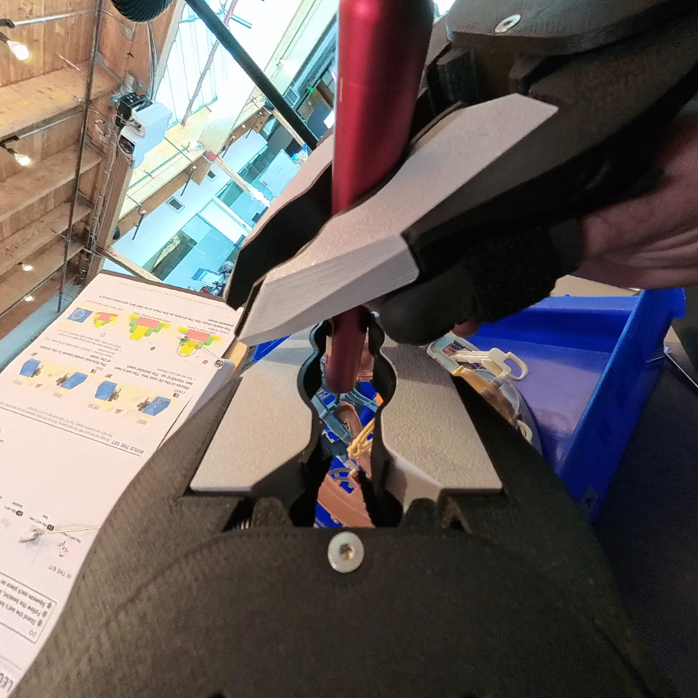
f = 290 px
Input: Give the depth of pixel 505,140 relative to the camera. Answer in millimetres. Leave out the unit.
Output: 64
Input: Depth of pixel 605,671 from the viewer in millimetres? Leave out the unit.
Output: 38
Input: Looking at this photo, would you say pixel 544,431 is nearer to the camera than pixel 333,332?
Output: Nope
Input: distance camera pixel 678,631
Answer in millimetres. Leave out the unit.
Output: 143
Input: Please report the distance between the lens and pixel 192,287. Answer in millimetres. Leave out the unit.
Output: 4934
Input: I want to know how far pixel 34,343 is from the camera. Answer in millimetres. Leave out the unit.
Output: 426
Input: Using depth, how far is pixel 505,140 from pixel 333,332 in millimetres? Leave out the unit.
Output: 86
